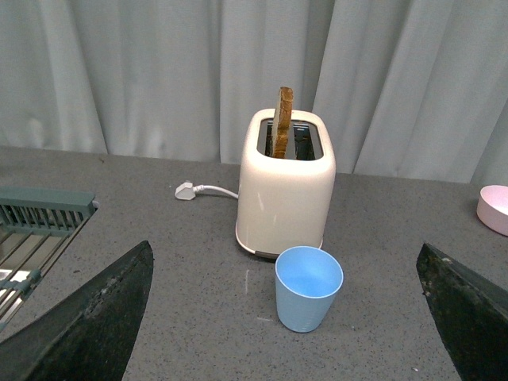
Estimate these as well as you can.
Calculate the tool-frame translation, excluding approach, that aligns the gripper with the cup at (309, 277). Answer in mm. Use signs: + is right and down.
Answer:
(63, 232)
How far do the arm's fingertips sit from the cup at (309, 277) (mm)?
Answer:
329
